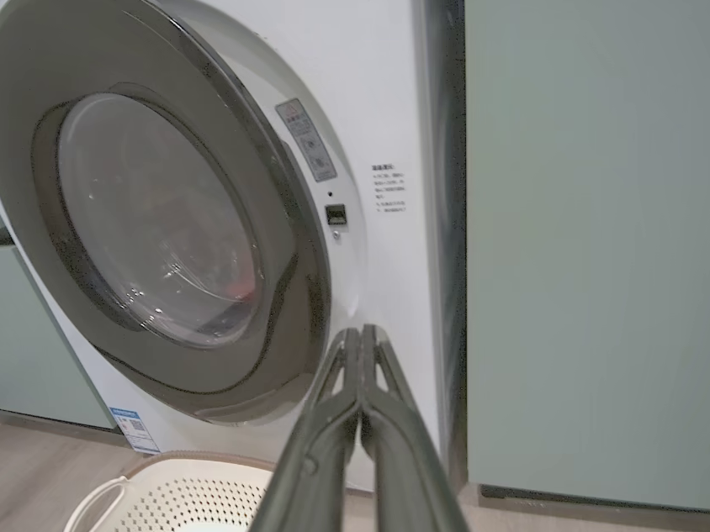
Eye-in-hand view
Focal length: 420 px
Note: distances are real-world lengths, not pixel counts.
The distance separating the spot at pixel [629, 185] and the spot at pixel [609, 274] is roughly 8.7 cm.
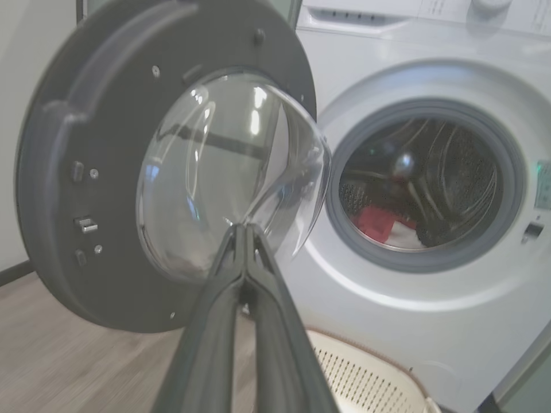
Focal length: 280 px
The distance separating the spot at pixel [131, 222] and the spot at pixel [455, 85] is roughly 53.2 cm.
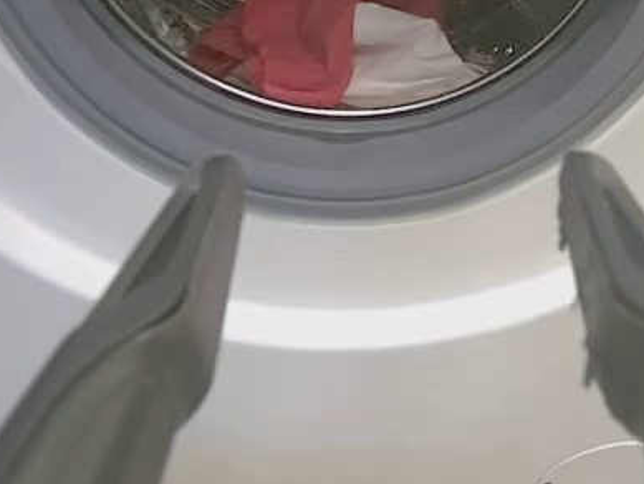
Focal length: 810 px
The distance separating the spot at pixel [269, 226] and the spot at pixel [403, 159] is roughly 7.9 cm.
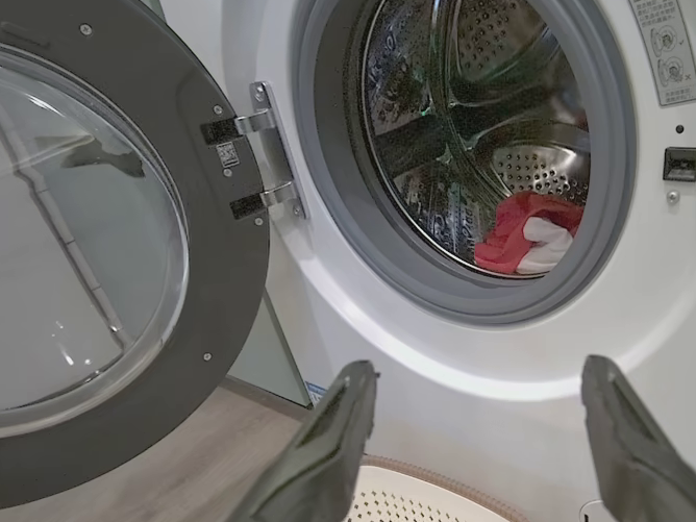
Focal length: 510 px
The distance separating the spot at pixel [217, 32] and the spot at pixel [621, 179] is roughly 39.8 cm.
